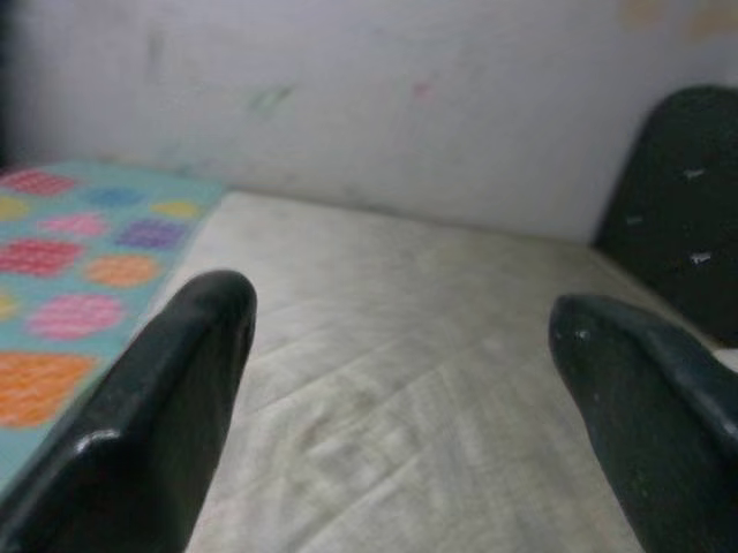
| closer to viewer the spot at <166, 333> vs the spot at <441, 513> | spot at <166, 333> |
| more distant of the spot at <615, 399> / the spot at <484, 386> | spot at <484, 386> |
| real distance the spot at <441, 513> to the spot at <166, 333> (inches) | 22.7 |
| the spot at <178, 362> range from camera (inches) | 2.6 |
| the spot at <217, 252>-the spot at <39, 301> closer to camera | spot at <39, 301> |
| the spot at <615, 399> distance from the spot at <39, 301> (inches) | 36.1 |
